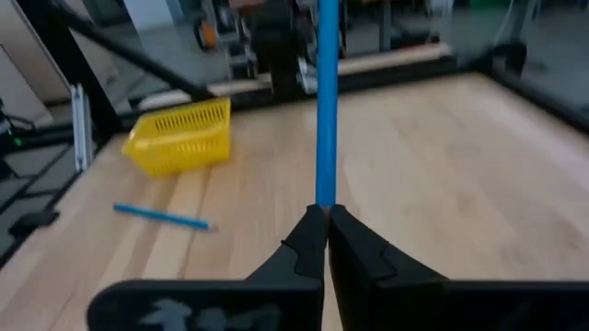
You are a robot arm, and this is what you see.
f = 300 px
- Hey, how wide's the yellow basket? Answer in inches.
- Around 6 inches
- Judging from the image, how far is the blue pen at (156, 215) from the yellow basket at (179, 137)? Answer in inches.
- Around 5 inches
